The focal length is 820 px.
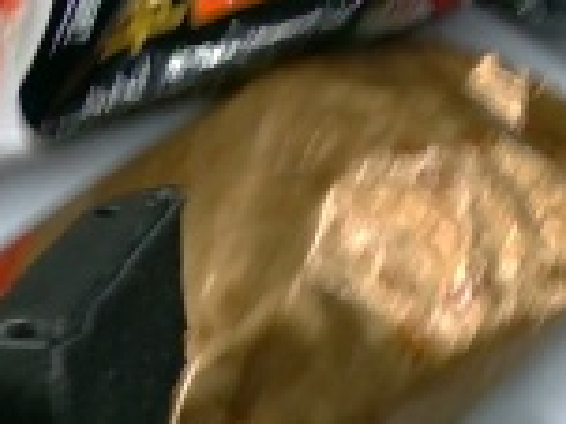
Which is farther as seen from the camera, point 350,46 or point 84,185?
point 84,185

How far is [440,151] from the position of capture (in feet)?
0.402

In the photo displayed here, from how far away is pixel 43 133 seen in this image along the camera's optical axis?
158mm

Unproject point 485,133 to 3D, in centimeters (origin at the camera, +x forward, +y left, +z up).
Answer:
(12.2, -3.1, 1.2)

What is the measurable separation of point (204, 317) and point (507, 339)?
0.043m

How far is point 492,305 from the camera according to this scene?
110 millimetres

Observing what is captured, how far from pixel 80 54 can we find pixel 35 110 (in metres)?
0.014

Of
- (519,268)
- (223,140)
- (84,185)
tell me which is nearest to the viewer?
(519,268)

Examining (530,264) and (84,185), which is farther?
(84,185)

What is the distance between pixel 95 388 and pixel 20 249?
0.097m

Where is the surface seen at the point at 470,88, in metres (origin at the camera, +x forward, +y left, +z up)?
(0.132, -0.031, 0.020)

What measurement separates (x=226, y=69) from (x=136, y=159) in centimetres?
2.8

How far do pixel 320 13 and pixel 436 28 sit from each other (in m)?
0.039

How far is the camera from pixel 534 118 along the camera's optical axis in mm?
123

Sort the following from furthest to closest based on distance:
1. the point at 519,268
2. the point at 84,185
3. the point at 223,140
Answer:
the point at 84,185 → the point at 223,140 → the point at 519,268

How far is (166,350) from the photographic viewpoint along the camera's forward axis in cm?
8.7

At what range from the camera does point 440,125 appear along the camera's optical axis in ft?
0.412

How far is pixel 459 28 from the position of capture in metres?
0.165

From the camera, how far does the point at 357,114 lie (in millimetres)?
132

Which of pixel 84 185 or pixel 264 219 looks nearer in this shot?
pixel 264 219

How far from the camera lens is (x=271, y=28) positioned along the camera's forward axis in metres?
0.142

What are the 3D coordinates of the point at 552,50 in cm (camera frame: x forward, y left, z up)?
(15.3, -5.3, 3.1)
